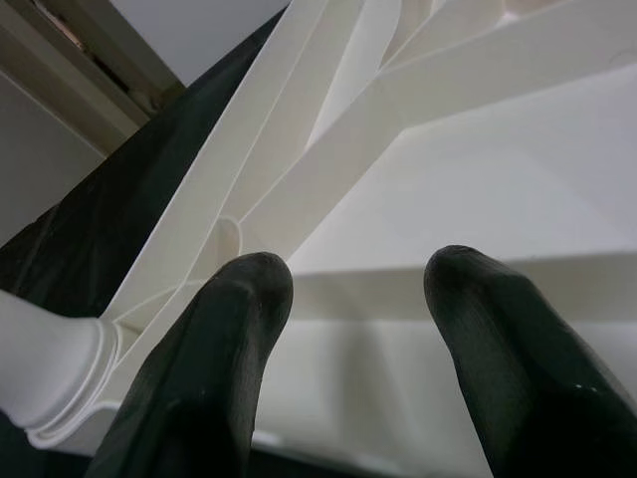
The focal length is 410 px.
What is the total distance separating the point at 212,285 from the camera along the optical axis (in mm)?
76

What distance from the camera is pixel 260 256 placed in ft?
0.307

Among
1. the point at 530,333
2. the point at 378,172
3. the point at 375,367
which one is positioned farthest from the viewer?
the point at 378,172

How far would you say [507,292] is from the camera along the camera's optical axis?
0.071 m

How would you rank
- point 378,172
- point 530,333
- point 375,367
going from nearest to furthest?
point 530,333 → point 375,367 → point 378,172

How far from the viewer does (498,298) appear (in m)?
0.070

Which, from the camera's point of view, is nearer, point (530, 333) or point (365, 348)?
point (530, 333)

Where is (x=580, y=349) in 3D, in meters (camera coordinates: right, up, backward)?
(0.039, -0.017, -0.061)

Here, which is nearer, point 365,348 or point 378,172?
point 365,348

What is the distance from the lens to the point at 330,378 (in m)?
0.140

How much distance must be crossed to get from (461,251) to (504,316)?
0.028 meters

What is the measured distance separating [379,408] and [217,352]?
0.079 metres

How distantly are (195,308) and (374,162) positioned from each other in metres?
0.155

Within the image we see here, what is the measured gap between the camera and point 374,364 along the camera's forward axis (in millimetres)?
135

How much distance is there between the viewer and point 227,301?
0.071 metres

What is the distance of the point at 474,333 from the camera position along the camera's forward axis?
0.247 ft

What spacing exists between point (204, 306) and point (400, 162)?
0.149 m

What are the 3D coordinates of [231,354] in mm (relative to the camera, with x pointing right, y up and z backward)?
(-14, -18, -63)

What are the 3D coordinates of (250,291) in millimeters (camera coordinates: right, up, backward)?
(-13, -10, -76)

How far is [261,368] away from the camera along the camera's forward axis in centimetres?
7.9

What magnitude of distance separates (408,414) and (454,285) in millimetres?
53

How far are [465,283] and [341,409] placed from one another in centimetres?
7.2
